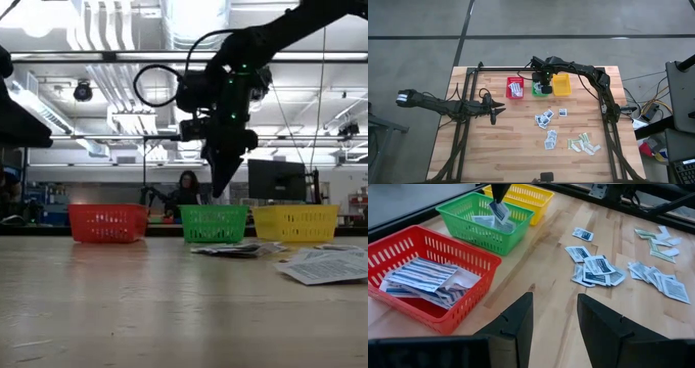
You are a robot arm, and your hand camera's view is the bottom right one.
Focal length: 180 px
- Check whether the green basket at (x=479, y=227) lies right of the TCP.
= No
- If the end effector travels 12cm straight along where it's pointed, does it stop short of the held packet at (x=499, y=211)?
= Yes
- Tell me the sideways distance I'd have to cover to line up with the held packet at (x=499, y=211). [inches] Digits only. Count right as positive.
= -3.4
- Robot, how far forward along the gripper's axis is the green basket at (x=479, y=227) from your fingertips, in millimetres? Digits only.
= 216
